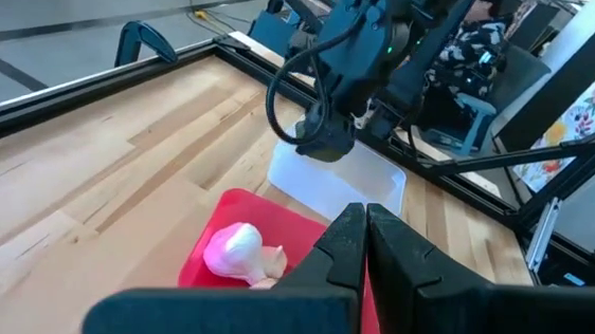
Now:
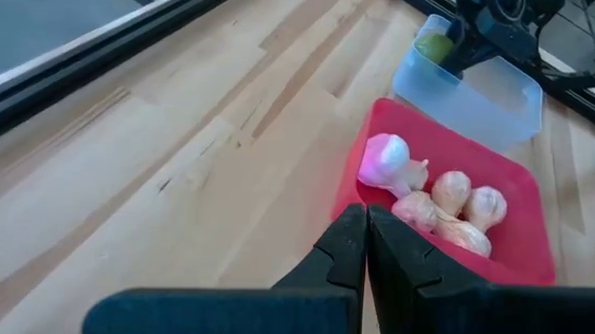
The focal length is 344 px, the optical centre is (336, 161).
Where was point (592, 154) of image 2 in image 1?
[465, 233]
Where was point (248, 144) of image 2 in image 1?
[88, 239]
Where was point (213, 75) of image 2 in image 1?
[65, 169]
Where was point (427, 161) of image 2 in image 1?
[281, 247]
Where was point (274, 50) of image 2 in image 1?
[144, 144]
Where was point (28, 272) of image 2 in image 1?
out of view
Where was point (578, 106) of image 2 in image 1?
[451, 189]
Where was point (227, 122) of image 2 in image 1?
[68, 216]
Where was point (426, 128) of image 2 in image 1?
[279, 215]
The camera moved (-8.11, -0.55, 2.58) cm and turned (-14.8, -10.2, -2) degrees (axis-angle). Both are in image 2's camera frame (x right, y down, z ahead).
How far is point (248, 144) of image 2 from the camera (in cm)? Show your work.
In image 1: (88, 239)
Lens distortion: small
Corrected for the turn = (88, 239) rotated by (14.8, 10.2, 2) degrees = (174, 139)
Disparity in x = 174 - 248 = -74 px
Pixels from centre = 174 - 336 = -162 px
Depth = (focal length * move right - pixels from centre * move ahead) / disparity = (344 * (-8.11) - (-162) * 2.58) / (-74) = (-2789.84 - (-417.96)) / (-74) = -2371.88 / (-74) = 32.1 cm
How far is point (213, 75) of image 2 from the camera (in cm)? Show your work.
In image 1: (65, 169)
Lens distortion: small
Corrected for the turn = (65, 169) rotated by (14.8, 10.2, 2) degrees = (148, 75)
Disparity in x = 148 - 213 = -65 px
Pixels from centre = 148 - 336 = -188 px
Depth = (focal length * move right - pixels from centre * move ahead) / disparity = (344 * (-8.11) - (-188) * 2.58) / (-65) = (-2789.84 - (-485.04)) / (-65) = -2304.8 / (-65) = 35.5 cm
